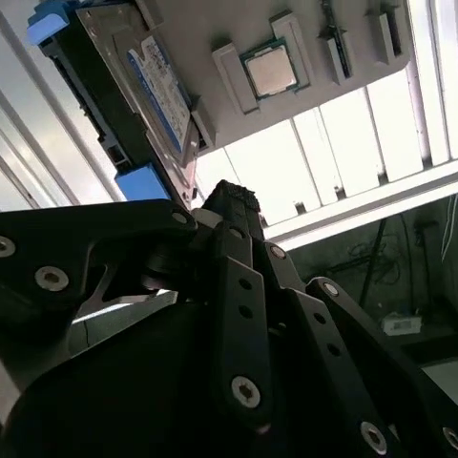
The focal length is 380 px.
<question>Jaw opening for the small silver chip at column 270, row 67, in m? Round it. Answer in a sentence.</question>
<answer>In reality, the small silver chip at column 270, row 67 is 0.03m wide.</answer>
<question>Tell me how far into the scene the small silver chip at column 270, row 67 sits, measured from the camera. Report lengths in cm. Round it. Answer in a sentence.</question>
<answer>Relative to the camera, the small silver chip at column 270, row 67 sits at a depth of 28cm.</answer>
